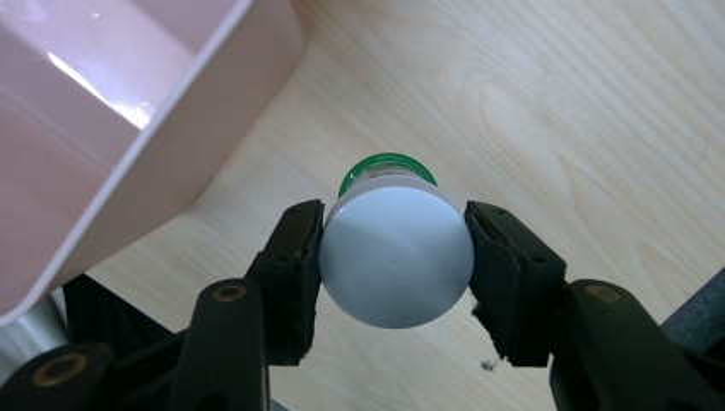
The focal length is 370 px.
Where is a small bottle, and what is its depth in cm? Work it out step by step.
Position in the image: (395, 245)
Edges: (329, 291), (449, 202)
Size in pixels = √((449 - 329)² + (291 - 202)²) = 149 px
True size ≈ 3.6 cm
Distance from the camera = focal length × true size / size in pixels = 370 × 3.6 / 149 = 8.9 cm
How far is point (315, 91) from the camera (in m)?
0.223
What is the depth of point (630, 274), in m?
0.251
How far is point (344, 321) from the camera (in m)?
0.257
